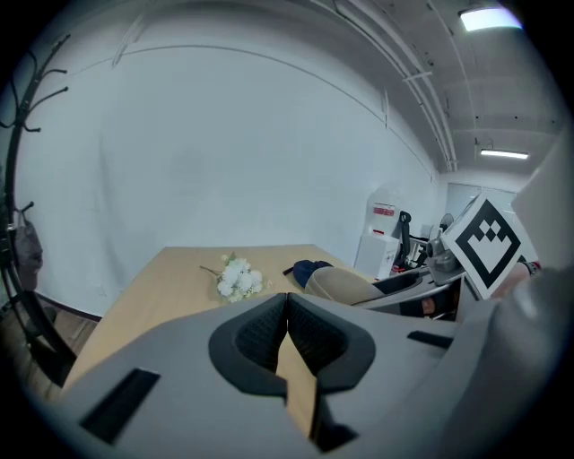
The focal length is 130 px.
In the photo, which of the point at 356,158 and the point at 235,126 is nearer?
the point at 235,126

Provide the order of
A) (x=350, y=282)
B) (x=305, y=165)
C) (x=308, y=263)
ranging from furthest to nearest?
1. (x=305, y=165)
2. (x=308, y=263)
3. (x=350, y=282)

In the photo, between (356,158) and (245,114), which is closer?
(245,114)

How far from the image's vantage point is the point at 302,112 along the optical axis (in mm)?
885

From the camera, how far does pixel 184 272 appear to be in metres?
0.47

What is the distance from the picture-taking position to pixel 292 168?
37.40 inches

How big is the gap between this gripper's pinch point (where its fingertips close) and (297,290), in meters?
0.42

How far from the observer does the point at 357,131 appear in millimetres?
1147

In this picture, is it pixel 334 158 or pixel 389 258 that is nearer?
pixel 334 158

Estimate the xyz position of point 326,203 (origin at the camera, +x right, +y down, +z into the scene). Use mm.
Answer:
(316, -217, 1139)

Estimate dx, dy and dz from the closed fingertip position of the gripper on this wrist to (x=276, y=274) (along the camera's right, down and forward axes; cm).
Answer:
(-6.4, 15.5, 47.7)

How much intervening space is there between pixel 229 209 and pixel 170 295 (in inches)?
23.56

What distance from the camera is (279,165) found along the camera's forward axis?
903mm

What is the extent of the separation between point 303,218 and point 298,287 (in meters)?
0.65

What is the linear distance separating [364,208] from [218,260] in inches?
57.49

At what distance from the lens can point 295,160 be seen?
0.95 metres

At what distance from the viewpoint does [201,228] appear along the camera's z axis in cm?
77.2

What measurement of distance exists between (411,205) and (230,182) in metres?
2.92

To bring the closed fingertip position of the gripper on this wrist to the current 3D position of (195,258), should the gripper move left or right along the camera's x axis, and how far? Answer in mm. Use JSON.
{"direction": "left", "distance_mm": 493}

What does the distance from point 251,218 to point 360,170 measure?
3.898ft

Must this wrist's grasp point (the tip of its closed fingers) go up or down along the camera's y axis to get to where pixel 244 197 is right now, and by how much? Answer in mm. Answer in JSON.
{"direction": "up", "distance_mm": 253}

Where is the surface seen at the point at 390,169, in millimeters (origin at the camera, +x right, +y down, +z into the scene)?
(1367, -789, 1505)

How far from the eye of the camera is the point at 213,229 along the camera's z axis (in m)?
0.81

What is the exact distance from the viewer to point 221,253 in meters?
0.74

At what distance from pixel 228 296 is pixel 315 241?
920 mm

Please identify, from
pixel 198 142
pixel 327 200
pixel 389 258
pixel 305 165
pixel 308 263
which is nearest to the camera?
pixel 308 263

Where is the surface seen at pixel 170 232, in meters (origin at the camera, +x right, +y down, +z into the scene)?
(-0.744, 0.028, 0.696)
